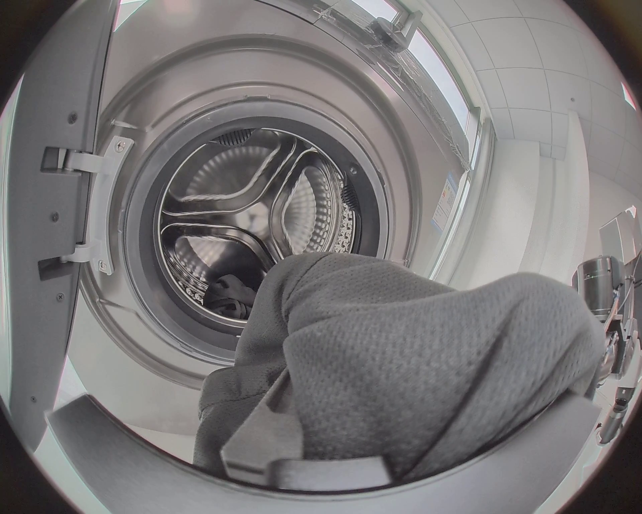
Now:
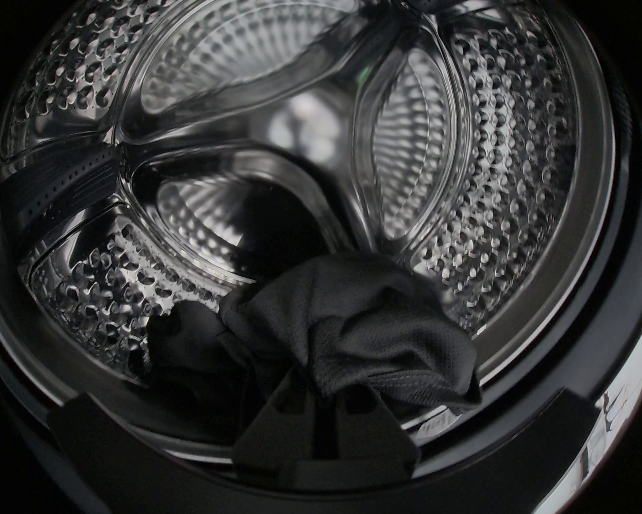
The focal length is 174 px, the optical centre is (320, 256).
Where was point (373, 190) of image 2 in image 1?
[284, 243]
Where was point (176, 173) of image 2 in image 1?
[187, 232]
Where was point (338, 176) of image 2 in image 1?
[268, 239]
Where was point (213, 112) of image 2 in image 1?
[212, 209]
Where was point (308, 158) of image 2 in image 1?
[254, 232]
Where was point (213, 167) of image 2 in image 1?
[208, 232]
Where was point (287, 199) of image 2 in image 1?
[244, 248]
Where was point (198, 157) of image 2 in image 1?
[204, 227]
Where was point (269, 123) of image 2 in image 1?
[237, 216]
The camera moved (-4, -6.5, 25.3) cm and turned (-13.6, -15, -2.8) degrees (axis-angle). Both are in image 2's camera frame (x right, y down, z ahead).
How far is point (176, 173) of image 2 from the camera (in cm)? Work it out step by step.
Match in image 1: (187, 232)
Lens distortion: too large to triangulate
Depth ~ 15.8 cm
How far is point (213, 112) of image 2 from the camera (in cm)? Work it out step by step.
Match in image 1: (212, 209)
Lens distortion: too large to triangulate
Depth ~ 12.6 cm
